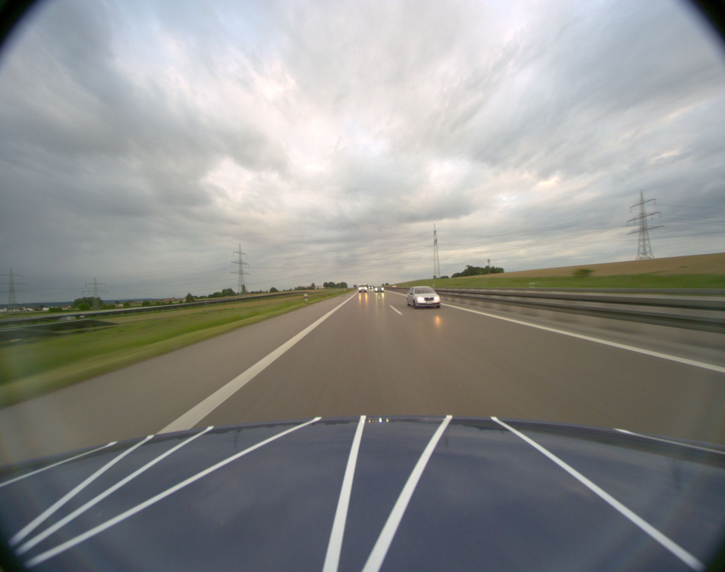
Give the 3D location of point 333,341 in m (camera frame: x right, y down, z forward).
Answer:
(-0.95, 1.61, 7.85)

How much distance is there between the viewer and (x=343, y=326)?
10777 mm

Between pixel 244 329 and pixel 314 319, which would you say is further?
pixel 314 319

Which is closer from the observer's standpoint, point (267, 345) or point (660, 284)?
point (267, 345)

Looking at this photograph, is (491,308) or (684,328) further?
(491,308)

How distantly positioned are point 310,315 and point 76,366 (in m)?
9.54

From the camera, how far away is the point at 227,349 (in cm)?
728

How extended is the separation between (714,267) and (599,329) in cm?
6218

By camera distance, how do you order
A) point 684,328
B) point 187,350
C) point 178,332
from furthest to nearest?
point 178,332, point 187,350, point 684,328

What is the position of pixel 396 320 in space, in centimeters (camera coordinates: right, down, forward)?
(151, 145, 1179)

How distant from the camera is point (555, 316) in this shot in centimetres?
1114

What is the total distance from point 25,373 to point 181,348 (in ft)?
9.15

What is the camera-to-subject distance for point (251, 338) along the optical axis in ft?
28.6

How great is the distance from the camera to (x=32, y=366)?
5824mm

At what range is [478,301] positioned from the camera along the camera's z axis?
51.7 feet

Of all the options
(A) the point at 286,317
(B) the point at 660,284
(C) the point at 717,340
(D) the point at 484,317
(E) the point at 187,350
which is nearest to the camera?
(C) the point at 717,340

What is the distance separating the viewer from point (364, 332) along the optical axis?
9.06 metres

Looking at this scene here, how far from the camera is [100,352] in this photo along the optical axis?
277 inches

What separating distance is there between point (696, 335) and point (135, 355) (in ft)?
43.3

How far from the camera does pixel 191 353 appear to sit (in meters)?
6.99

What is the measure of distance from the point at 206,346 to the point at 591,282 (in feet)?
131

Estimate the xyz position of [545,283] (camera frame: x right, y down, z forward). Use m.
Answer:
(26.99, -0.87, 37.80)

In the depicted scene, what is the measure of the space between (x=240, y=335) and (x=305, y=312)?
7527 mm
